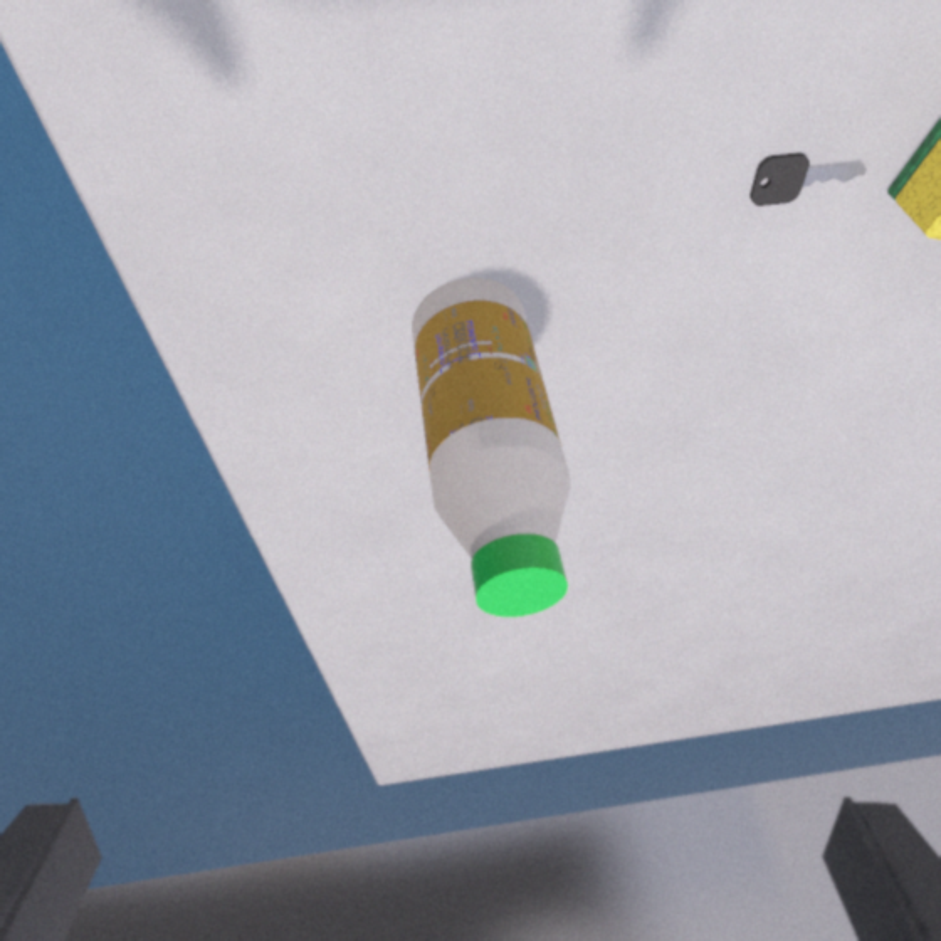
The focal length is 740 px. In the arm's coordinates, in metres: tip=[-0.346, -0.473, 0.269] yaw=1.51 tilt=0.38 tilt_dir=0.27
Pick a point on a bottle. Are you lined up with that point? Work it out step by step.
Bottle: at (493, 444)
Where the gripper would land: (379, 114)
Offset right in the image ≈ 0.026 m
Offset up in the image ≈ -0.069 m
Image right, in the arm's axes = (cos(yaw), sin(yaw)) = (cos(1.51), sin(1.51)) = (0.061, 0.998)
Image up, in the arm's axes = (-sin(yaw), cos(yaw)) = (-0.998, 0.061)
Move = offset right × image right + offset up × image up = 0.026 × (0.061, 0.998) + (-0.069) × (-0.998, 0.061) = (0.070, 0.022) m
Target = tip + move = (-0.346, -0.473) + (0.070, 0.022) = (-0.276, -0.451) m
Distance to move = √(0.070² + 0.022²) = 0.073 m
Lined up (within 0.02 m)? 0.073 ≥ 0.02, so no
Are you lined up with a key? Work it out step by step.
Key: at (795, 177)
Where the gripper would land: (379, 114)
Offset right in the image ≈ 0.155 m
Offset up in the image ≈ -0.033 m
Image right, in the arm's axes = (cos(yaw), sin(yaw)) = (cos(1.51), sin(1.51)) = (0.061, 0.998)
Image up, in the arm's axes = (-sin(yaw), cos(yaw)) = (-0.998, 0.061)
Move = offset right × image right + offset up × image up = 0.155 × (0.061, 0.998) + (-0.033) × (-0.998, 0.061) = (0.042, 0.153) m
Target = tip + move = (-0.346, -0.473) + (0.042, 0.153) = (-0.304, -0.320) m
Distance to move = √(0.042² + 0.153²) = 0.159 m
Lined up (within 0.02 m)? 0.159 ≥ 0.02, so no
